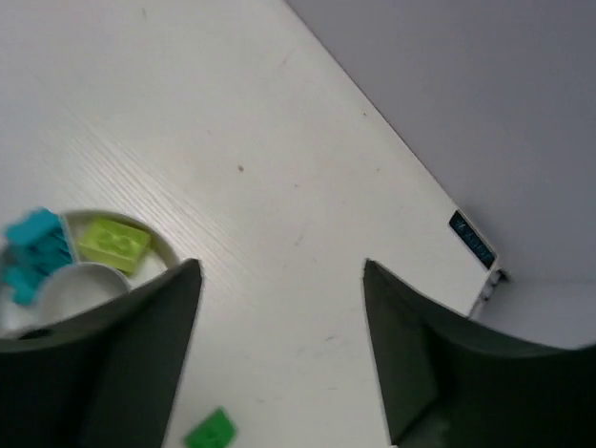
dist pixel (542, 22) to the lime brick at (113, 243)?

about 43.7cm

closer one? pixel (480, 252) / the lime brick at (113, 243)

the lime brick at (113, 243)

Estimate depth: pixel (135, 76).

about 40.8cm

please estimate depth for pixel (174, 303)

about 11.7cm

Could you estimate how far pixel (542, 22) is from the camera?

about 35.3cm

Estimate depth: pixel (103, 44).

about 39.9cm

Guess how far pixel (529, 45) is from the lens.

about 37.3cm

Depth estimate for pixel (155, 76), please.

about 41.8cm

